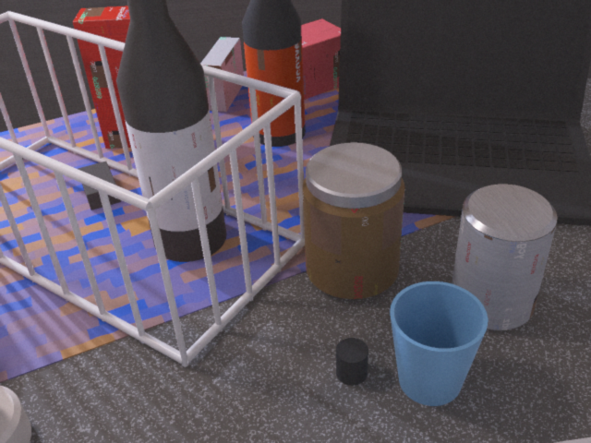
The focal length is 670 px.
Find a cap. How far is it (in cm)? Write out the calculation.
Location: (352, 361)
Opposite edges: (352, 338), (352, 385)
Span in the image = 385 - 338 = 47 px
Actual span ~ 3.8 cm
Depth = focal length * actual span / span in the image = 670 * 3.8 / 47 = 54.2 cm
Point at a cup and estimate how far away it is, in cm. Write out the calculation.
Location: (436, 327)
Opposite edges: (406, 393), (452, 284)
Span in the image = sqrt((452 - 406)**2 + (393 - 284)**2) = 118 px
Actual span ~ 9.4 cm
Depth = focal length * actual span / span in the image = 670 * 9.4 / 118 = 53.4 cm
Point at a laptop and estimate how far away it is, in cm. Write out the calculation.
Location: (470, 97)
Opposite edges: (337, 113), (581, 113)
Span in the image = 581 - 337 = 244 px
Actual span ~ 30.2 cm
Depth = focal length * actual span / span in the image = 670 * 30.2 / 244 = 82.9 cm
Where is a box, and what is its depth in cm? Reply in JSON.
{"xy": [228, 62], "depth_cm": 89.1}
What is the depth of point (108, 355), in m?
0.58
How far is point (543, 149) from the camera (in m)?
0.78
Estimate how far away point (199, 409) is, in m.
0.53
